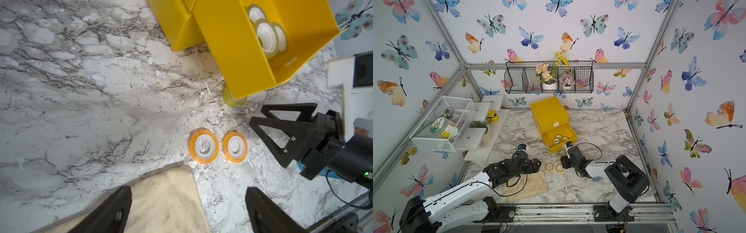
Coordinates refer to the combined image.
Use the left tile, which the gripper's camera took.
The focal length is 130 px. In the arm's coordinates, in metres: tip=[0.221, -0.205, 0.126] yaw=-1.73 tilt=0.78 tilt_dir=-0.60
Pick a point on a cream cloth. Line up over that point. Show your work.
Cream cloth: pixel (161, 201)
Spot straight below the gripper: (158, 170)
Error right in the image ≈ 0.004 m
Error up in the image ≈ -0.039 m
Image right, in the arm's axes = (cos(yaw), sin(yaw)) = (cos(-1.73), sin(-1.73)) = (-0.159, -0.987)
Image up, in the arm's axes = (-sin(yaw), cos(yaw)) = (0.987, -0.159)
Move = error right × image right + error up × image up = 0.004 × (-0.159, -0.987) + (-0.039) × (0.987, -0.159) = (-0.039, 0.002) m
Goal = tip + move = (0.221, -0.205) + (-0.039, 0.002) = (0.182, -0.203) m
Distance to move = √((-0.039)² + 0.002²) = 0.039 m
Lined up before moving (within 0.02 m)? 0.039 ≥ 0.02, so no
